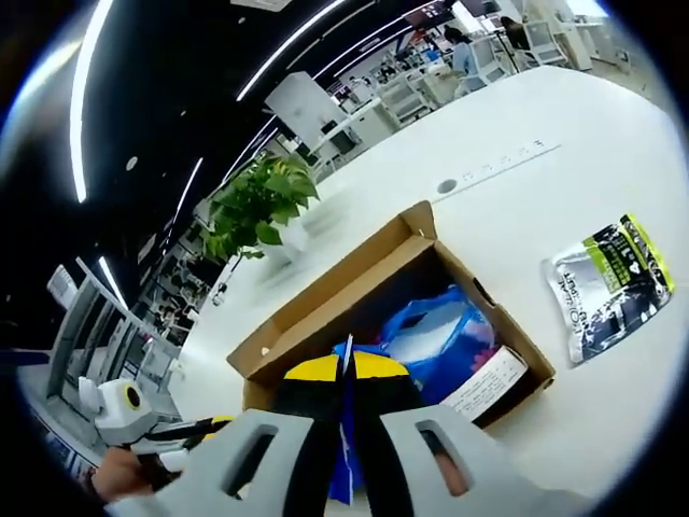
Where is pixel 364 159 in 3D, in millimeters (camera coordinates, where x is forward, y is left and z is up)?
(844, -75, 373)

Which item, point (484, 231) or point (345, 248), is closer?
point (484, 231)

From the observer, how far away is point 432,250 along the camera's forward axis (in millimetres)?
205

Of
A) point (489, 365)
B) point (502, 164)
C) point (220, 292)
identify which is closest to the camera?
point (489, 365)

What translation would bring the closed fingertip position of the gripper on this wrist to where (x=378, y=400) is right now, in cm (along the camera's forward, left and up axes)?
(-5.6, -0.1, 0.1)

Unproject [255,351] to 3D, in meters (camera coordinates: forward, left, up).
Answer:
(0.312, 0.140, -0.152)

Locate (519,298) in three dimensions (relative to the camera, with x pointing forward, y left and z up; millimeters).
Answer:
(179, -177, -46)

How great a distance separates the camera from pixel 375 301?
0.22 metres

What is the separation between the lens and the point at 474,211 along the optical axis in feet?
0.98

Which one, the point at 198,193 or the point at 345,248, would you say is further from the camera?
the point at 198,193

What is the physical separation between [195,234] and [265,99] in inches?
155.61

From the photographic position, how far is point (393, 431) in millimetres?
52

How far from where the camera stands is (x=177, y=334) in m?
3.96

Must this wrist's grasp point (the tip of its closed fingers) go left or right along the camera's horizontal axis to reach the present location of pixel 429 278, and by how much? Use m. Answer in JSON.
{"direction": "right", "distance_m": 0.071}

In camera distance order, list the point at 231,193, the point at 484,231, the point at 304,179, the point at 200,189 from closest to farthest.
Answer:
the point at 484,231 → the point at 231,193 → the point at 304,179 → the point at 200,189

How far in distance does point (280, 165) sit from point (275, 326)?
426mm

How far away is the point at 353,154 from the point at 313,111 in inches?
73.79

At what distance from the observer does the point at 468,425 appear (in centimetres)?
4.7

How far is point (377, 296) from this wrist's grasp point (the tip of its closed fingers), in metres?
0.09

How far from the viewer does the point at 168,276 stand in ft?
15.00

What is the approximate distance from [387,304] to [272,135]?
6.21 m

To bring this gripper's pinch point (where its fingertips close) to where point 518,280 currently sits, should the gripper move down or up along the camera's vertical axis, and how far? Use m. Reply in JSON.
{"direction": "up", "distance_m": 0.027}

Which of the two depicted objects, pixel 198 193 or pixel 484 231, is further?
pixel 198 193

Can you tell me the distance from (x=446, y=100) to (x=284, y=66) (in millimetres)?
3835

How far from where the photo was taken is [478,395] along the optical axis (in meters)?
0.11

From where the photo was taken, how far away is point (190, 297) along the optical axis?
437.8 centimetres

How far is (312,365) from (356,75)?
6722mm
